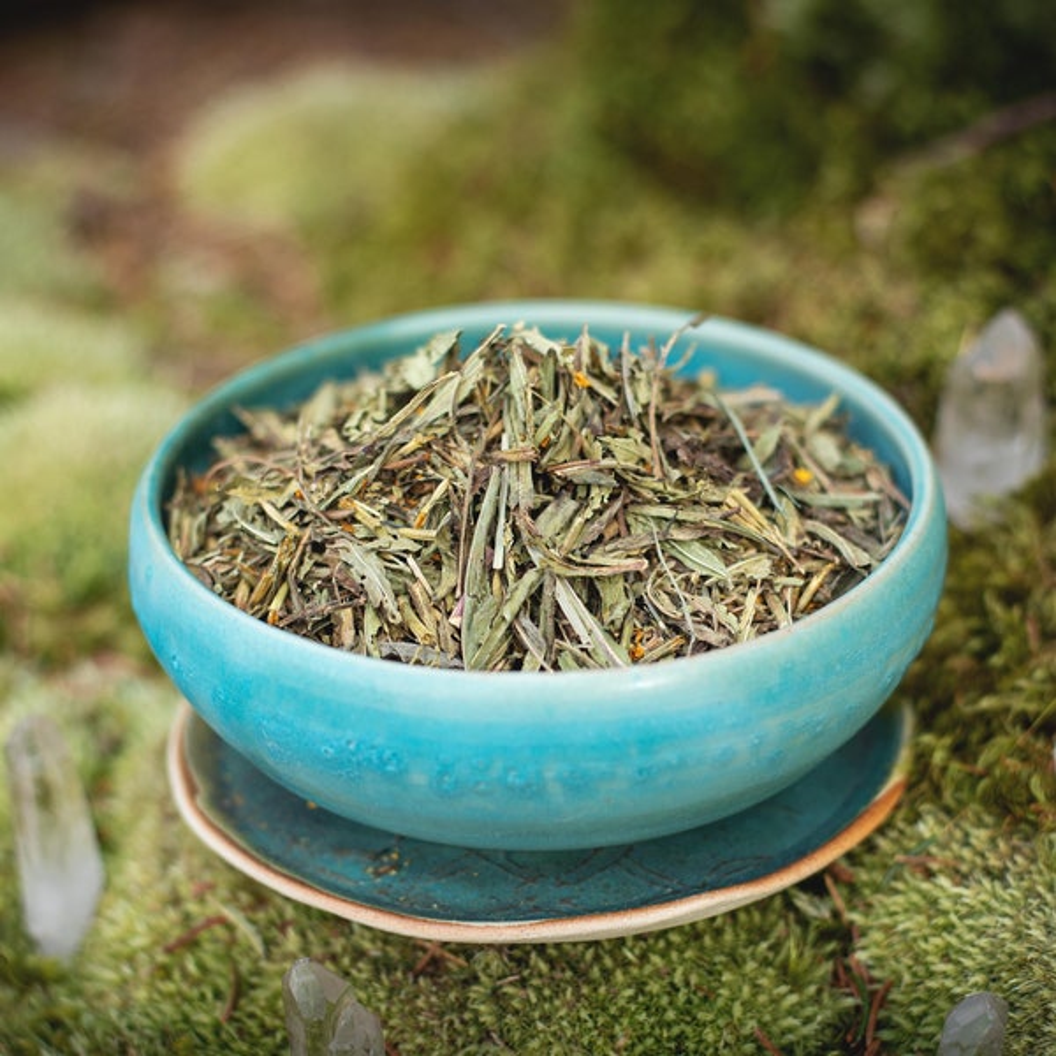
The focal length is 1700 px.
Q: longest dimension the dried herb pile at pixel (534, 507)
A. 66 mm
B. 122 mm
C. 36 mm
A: B.
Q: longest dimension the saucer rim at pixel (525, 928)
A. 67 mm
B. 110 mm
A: B.
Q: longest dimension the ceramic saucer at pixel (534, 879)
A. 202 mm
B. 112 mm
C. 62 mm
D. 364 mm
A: B.
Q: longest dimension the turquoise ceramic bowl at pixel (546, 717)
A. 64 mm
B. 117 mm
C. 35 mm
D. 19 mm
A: B.
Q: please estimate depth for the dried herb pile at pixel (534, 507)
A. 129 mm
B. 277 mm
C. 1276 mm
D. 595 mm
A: B.
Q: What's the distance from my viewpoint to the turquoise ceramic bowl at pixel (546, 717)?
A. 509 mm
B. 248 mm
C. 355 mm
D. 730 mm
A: B.
